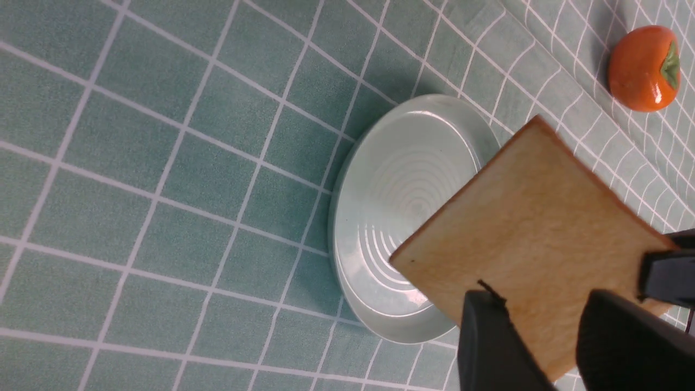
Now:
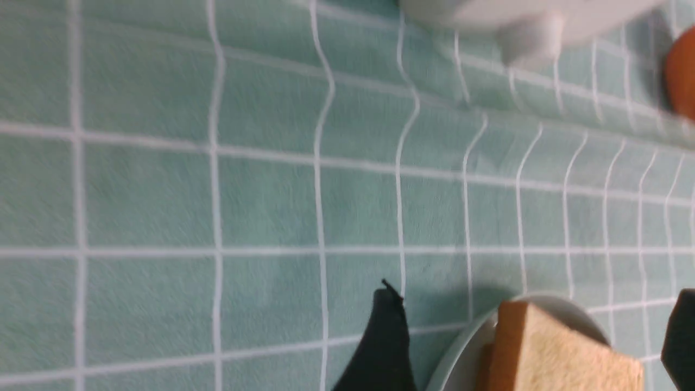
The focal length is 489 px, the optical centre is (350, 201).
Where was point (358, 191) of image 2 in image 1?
out of view
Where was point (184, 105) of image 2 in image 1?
out of view
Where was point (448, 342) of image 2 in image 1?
on the gripper
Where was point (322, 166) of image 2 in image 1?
out of view
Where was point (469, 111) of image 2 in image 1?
out of view
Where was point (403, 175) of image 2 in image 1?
out of view
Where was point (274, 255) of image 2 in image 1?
out of view
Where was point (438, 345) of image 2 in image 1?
on the gripper
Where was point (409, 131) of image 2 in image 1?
out of view
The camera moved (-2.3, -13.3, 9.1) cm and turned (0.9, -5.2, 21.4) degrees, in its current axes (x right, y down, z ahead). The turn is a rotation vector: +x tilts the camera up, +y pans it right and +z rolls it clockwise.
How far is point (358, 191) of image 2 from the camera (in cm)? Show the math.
Same point in image 1: out of view, so can't triangulate
Depth ≈ 22.3 cm
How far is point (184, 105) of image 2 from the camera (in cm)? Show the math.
Same point in image 1: out of view, so can't triangulate
Depth ≈ 17.7 cm
